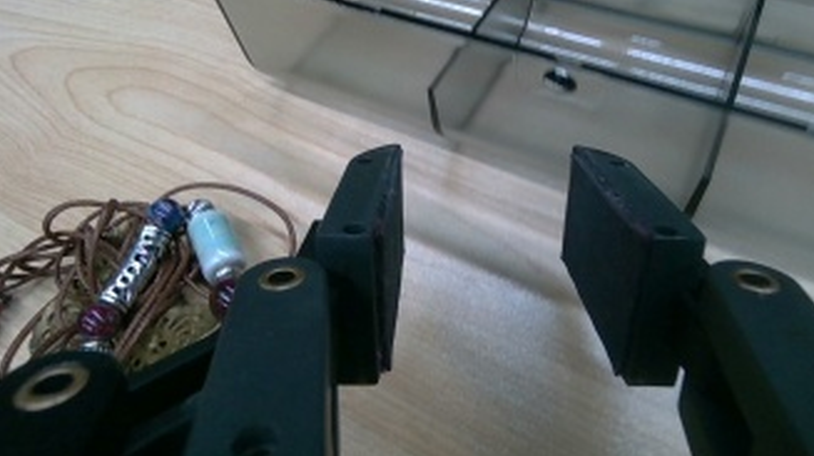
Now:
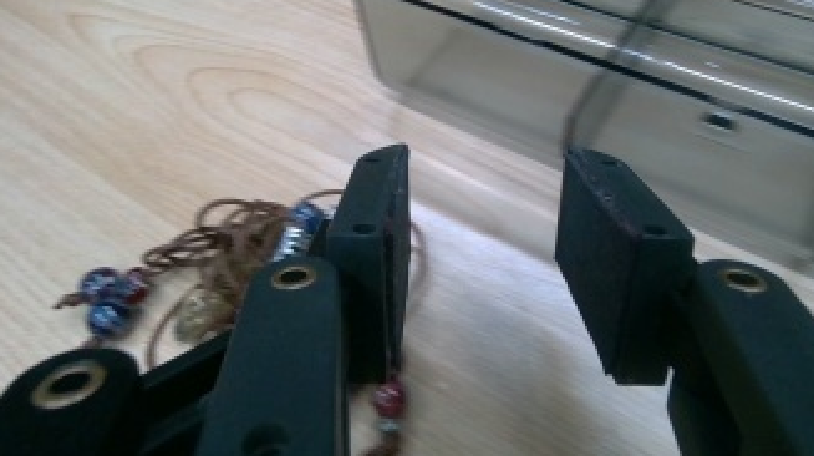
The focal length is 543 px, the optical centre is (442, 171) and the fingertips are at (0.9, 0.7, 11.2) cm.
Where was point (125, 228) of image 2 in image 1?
out of view
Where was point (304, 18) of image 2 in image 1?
[192, 10]
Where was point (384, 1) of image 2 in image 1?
out of view
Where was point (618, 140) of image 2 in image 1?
[501, 112]
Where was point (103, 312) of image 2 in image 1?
out of view
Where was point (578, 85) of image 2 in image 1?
[443, 58]
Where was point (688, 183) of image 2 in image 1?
[558, 149]
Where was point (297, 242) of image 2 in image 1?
[151, 241]
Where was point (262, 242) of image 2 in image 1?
[121, 244]
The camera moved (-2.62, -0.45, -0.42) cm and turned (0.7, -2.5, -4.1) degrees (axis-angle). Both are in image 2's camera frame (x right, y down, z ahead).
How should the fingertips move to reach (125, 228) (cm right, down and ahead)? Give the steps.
Same point in image 1: out of view, so can't triangulate
Depth ≈ 15.3 cm
Right of the camera = (x - centre x) * depth / focal length = (125 - 442) * 15.3 / 543 = -8.9 cm
Down from the camera = (y - centre y) * depth / focal length = (228 - 171) * 15.3 / 543 = 1.6 cm
From the fingertips = (right, down, depth) - fingertips = (-8.9, 1.6, 15.3) - (0.9, 0.7, 11.2) = (-9.8, 0.9, 4.1) cm
Between the fingers? no
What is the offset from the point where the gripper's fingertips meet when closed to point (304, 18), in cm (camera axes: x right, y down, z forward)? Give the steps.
Same point in image 1: (192, 10)
Lens distortion: small
Corrected for the turn = (192, 10) rotated by (-0.7, 2.5, 4.1) degrees = (233, 4)
Shift in x = 233 - 304 = -71 px
Pixels from centre = 233 - 442 = -209 px
Depth = (focal length * move right - pixels from centre * move ahead) / shift = (543 * (-2.62) - (-209) * (-0.42)) / (-71) = (-1422.66 - 87.78) / (-71) = -1510.44 / (-71) = 21.3 cm
Right of the camera = (x - centre x) * depth / focal length = (304 - 442) * 21.3 / 543 = -5.4 cm
Down from the camera = (y - centre y) * depth / focal length = (18 - 171) * 21.3 / 543 = -6.0 cm
From the fingertips = (right, down, depth) - fingertips = (-5.4, -6.0, 21.3) - (0.9, 0.7, 11.2) = (-6.3, -6.7, 10.1) cm
Between the fingers? no
